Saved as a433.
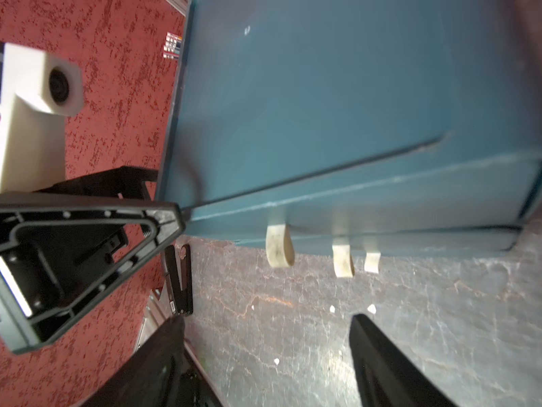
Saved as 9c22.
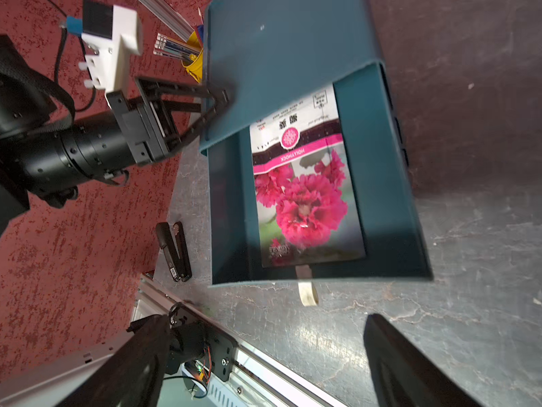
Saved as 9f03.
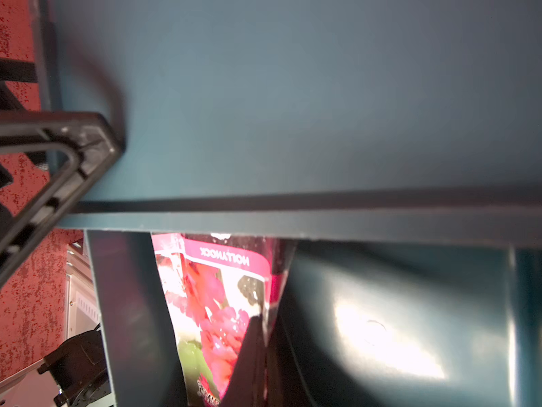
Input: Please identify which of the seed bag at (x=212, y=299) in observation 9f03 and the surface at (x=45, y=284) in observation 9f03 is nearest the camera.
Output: The seed bag at (x=212, y=299) in observation 9f03.
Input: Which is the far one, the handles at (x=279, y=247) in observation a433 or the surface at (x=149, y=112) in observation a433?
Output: That's the surface at (x=149, y=112) in observation a433.
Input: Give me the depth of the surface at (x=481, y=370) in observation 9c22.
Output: It's 26.0 centimetres away.
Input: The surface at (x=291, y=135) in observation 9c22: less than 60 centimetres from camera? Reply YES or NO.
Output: YES
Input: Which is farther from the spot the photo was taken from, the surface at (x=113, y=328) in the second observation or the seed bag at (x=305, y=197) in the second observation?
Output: Farther: the surface at (x=113, y=328) in the second observation
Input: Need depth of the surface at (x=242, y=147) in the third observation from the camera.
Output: 6.2 centimetres from the camera.
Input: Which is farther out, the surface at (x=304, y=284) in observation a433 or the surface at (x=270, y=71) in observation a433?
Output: The surface at (x=304, y=284) in observation a433 is further away.
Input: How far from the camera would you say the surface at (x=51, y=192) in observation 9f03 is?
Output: I'd estimate 8.0 centimetres.
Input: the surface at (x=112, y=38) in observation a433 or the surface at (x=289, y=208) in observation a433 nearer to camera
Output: The surface at (x=289, y=208) in observation a433 sits closer.
